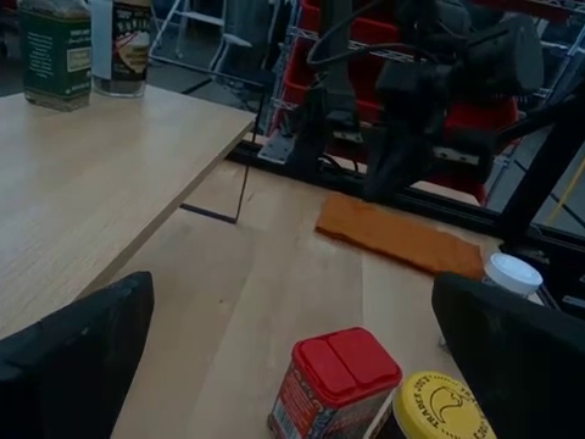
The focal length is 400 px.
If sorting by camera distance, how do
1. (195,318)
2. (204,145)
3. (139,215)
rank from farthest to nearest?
1. (195,318)
2. (204,145)
3. (139,215)

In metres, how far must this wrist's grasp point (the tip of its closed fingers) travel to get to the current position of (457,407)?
0.150

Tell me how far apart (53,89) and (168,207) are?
6.88 inches

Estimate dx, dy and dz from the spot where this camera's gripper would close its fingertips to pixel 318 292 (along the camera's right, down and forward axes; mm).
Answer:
(27, 61, 334)

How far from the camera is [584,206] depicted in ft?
11.278

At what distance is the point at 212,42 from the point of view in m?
4.500

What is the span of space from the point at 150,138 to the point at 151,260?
0.150m

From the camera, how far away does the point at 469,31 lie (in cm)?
47.1

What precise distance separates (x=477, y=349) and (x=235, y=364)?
0.269 m

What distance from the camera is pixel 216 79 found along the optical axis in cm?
345.3

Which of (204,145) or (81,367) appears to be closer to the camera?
(81,367)

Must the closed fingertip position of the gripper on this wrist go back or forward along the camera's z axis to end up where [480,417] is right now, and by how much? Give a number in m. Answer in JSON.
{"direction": "forward", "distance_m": 0.097}

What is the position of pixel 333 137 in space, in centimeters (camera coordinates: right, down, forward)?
(4.9, -10.2, 49.7)

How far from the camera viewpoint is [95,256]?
0.594 feet

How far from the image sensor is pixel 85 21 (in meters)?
0.310

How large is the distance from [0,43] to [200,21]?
2.019 metres

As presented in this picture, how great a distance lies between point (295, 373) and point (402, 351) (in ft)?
0.597

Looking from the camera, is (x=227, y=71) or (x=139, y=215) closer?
(x=139, y=215)

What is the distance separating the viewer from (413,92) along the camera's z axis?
0.401m

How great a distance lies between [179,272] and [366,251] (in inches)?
10.11

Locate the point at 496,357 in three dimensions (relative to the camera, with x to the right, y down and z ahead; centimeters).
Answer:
(4.3, 2.9, 8.7)

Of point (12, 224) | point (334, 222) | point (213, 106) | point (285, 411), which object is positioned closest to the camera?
point (12, 224)

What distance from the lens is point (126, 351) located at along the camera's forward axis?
0.087 meters

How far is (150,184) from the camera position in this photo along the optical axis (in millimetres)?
255

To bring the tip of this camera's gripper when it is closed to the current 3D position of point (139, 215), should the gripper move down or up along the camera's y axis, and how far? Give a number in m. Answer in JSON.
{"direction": "up", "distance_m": 0.023}

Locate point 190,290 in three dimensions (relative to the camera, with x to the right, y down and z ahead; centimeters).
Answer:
(-10.4, 7.2, 39.3)

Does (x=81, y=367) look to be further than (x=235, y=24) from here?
No
